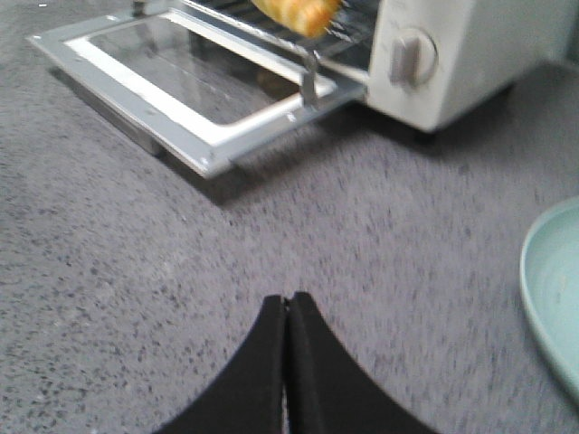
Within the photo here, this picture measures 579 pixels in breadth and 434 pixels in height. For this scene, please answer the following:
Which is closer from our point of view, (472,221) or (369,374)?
(369,374)

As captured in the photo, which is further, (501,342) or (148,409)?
(501,342)

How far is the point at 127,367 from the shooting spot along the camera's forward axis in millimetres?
207

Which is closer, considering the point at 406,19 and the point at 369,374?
the point at 369,374

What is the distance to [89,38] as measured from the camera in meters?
0.429

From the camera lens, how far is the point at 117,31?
468 millimetres

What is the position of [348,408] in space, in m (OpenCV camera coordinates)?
(0.008, 0.030, 0.066)

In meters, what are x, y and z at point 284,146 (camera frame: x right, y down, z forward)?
(-0.007, -0.050, 0.358)

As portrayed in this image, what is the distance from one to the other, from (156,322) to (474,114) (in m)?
0.330

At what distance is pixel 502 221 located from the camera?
0.294 meters

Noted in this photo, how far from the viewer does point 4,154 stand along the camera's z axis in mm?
336

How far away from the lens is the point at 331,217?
0.958 ft

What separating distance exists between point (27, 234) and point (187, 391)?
5.94 inches

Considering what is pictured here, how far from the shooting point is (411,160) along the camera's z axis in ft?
1.136

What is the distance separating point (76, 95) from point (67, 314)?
25.6 cm

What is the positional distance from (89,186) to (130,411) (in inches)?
6.79

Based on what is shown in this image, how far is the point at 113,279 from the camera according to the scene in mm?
246

